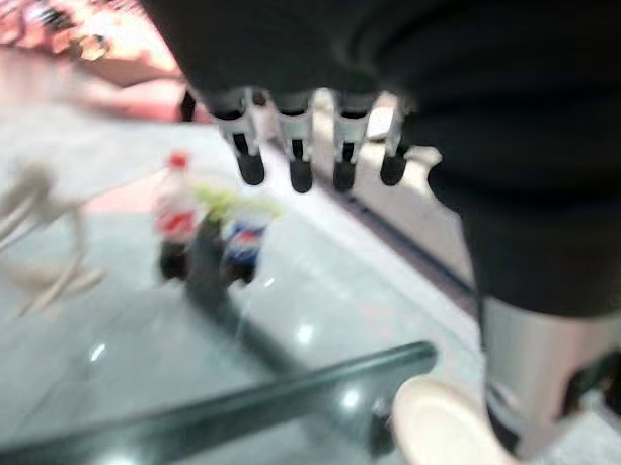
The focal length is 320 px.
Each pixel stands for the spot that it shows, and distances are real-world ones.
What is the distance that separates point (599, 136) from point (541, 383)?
0.227 feet

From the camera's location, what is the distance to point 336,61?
8.2 centimetres

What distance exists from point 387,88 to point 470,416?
0.531m

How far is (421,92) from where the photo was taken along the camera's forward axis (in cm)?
6.2

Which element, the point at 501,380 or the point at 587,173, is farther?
the point at 501,380

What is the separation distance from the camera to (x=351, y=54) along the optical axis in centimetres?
7.0

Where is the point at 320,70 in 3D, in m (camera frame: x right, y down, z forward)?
(0.003, -0.044, 0.088)

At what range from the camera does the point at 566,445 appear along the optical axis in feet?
2.967

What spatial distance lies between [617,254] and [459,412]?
505 millimetres

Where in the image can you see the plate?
[448,434]

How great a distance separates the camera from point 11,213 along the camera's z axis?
35.5 centimetres

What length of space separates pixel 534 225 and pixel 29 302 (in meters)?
0.531

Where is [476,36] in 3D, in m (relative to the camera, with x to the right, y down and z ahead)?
(0.025, -0.030, 0.048)

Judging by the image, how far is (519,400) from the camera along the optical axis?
3.31 inches

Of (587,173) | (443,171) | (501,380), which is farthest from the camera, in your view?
(501,380)

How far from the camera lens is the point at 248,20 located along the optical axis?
78 millimetres

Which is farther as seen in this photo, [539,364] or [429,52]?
[539,364]

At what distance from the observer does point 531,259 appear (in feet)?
0.178
